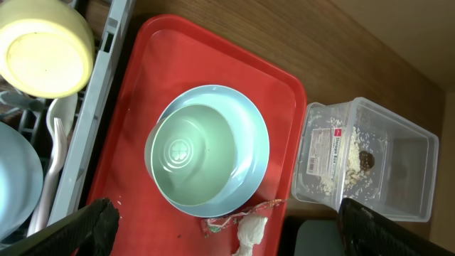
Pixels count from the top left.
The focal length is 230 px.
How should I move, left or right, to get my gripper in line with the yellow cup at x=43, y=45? left
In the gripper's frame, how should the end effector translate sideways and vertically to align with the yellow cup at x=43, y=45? left by 126 millimeters, up by 54 millimeters
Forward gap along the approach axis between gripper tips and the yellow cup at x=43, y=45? 94 millimeters
